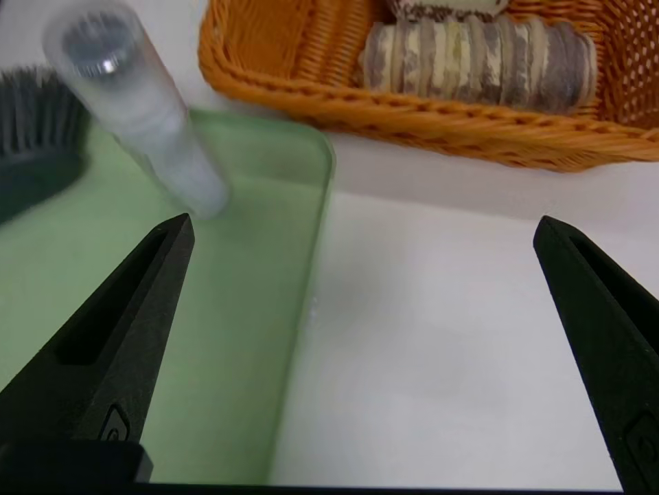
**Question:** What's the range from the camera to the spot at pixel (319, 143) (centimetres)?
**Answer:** approx. 31.9 cm

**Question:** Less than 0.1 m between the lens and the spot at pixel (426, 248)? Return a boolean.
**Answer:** false

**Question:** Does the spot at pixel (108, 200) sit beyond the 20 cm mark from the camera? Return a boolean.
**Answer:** true

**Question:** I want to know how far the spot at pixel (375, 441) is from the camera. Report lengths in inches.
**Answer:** approx. 10.4 in

